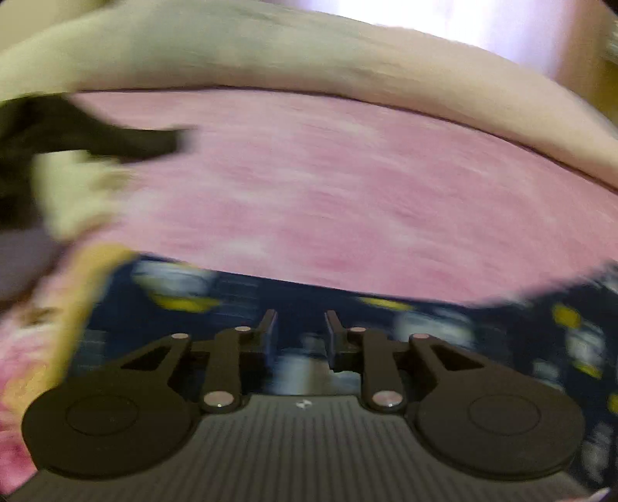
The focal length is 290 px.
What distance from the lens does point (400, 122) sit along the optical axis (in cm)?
43.8

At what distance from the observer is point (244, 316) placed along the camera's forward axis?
195mm

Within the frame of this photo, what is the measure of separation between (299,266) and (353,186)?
0.13 m

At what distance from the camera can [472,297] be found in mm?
243

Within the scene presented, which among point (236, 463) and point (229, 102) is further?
point (229, 102)

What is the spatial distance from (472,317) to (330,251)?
14.1 cm

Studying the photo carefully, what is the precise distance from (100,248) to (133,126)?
279 mm

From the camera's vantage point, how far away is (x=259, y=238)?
10.64 inches

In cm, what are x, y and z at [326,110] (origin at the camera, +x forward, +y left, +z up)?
(44.3, -3.6, 24.6)

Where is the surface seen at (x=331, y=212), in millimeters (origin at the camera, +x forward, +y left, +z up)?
(299, -27, 46)

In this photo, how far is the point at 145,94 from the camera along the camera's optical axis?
488 mm

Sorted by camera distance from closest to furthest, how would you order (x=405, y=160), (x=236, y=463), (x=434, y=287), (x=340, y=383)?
(x=236, y=463)
(x=340, y=383)
(x=434, y=287)
(x=405, y=160)

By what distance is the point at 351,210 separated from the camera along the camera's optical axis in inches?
11.97

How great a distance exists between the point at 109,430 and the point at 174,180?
319 millimetres

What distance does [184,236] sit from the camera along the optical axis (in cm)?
26.3

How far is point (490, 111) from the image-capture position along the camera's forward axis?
1.334ft

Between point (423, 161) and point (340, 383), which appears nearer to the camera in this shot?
point (340, 383)
